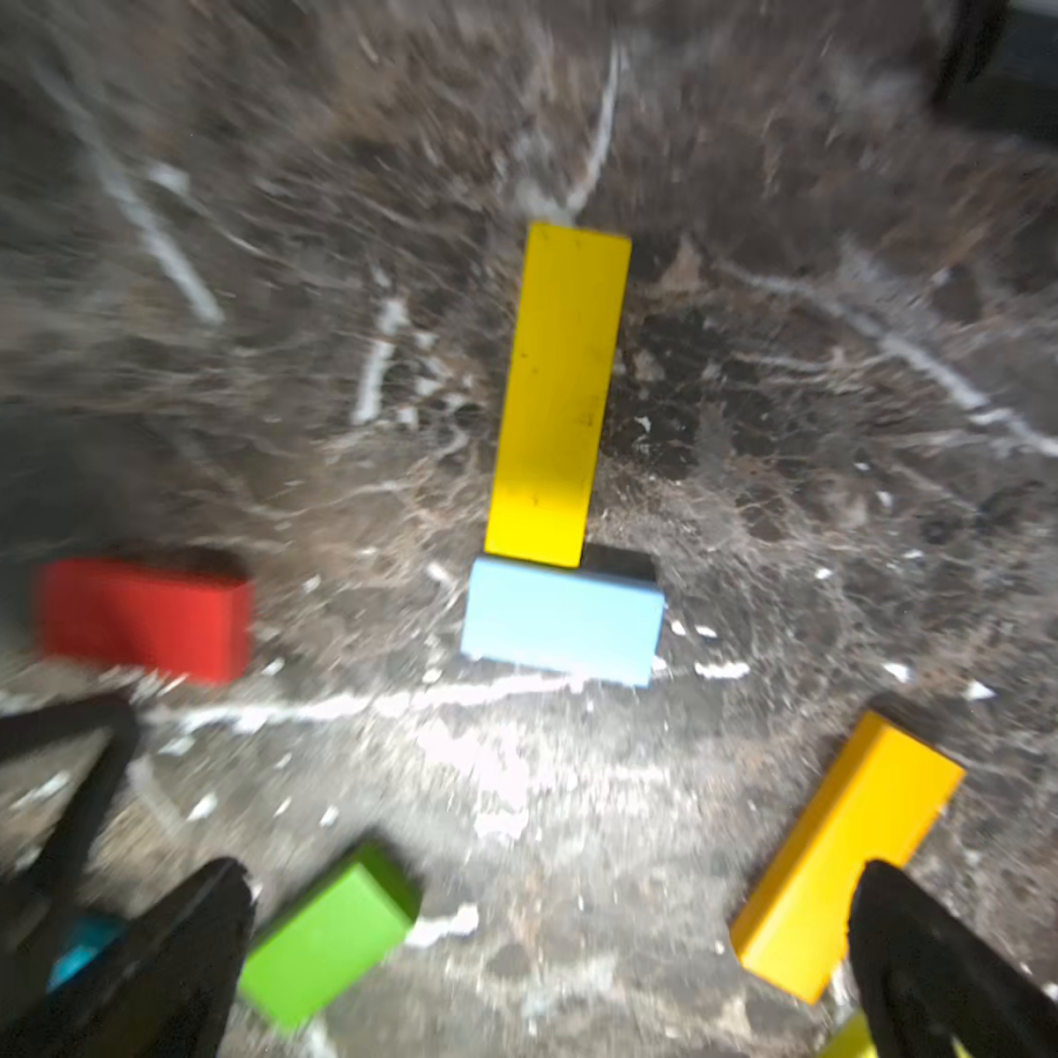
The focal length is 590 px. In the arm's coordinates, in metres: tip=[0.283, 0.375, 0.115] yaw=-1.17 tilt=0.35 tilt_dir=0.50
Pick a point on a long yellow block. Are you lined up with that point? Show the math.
Long yellow block: at (573, 262)
Spot straight below the gripper: (559, 679)
Gap right in the picture ≈ 0.003 m
Gap up in the picture ≈ 0.115 m
Picture right, in the arm's axes = (cos(yaw), sin(yaw)) = (cos(-1.17), sin(-1.17)) = (0.390, -0.921)
Picture up, in the arm's axes = (-sin(yaw), cos(yaw)) = (0.921, 0.390)
Move = gap right × picture right + gap up × picture up = 0.003 × (0.390, -0.921) + 0.115 × (0.921, 0.390) = (0.107, 0.042) m
New position = tip + move = (0.283, 0.375) + (0.107, 0.042) = (0.390, 0.417) m
Length of the move = √(0.107² + 0.042²) = 0.115 m
Lined up (within 0.02 m)? 0.115 ≥ 0.02, so no
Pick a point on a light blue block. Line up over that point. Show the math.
Light blue block: at (573, 622)
Spot straight below the gripper: (559, 679)
Gap right in the picture ≈ 0.004 m
Gap up in the picture ≈ 0.017 m
Picture right, in the arm's axes = (cos(yaw), sin(yaw)) = (cos(-1.17), sin(-1.17)) = (0.390, -0.921)
Picture up, in the arm's axes = (-sin(yaw), cos(yaw)) = (0.921, 0.390)
Move = gap right × picture right + gap up × picture up = 0.004 × (0.390, -0.921) + 0.017 × (0.921, 0.390) = (0.017, 0.003) m
New position = tip + move = (0.283, 0.375) + (0.017, 0.003) = (0.300, 0.378) m
Length of the move = √(0.017² + 0.003²) = 0.017 m
Lined up before the move (within 0.02 m)? 0.017 < 0.02, so yes
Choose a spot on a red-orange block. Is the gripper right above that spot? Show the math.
Red-orange block: at (121, 611)
Spot straight below the gripper: (559, 679)
Gap right in the picture ≈ -0.138 m
Gap up in the picture ≈ 0.017 m
Picture right, in the arm's axes = (cos(yaw), sin(yaw)) = (cos(-1.17), sin(-1.17)) = (0.390, -0.921)
Picture up, in the arm's axes = (-sin(yaw), cos(yaw)) = (0.921, 0.390)
Move = gap right × picture right + gap up × picture up = -0.138 × (0.390, -0.921) + 0.017 × (0.921, 0.390) = (-0.038, 0.134) m
New position = tip + move = (0.283, 0.375) + (-0.038, 0.134) = (0.245, 0.509) m
Length of the move = √((-0.038)² + 0.134²) = 0.139 m
Lined up (within 0.02 m)? 0.139 ≥ 0.02, so no
